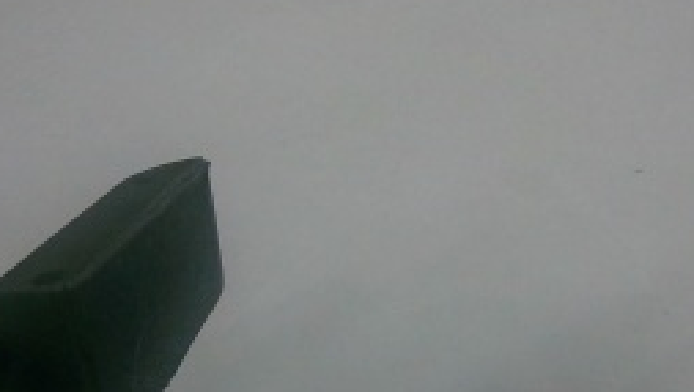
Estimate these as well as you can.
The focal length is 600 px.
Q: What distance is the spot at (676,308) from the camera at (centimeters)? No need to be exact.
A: 16cm
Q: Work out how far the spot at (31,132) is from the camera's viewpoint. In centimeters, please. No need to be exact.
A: 25cm
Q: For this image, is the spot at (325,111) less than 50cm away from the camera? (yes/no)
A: Yes
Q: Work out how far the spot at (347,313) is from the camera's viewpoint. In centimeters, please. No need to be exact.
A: 17cm
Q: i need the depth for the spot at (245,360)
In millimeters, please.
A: 163mm
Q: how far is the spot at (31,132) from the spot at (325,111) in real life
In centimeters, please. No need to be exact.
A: 11cm
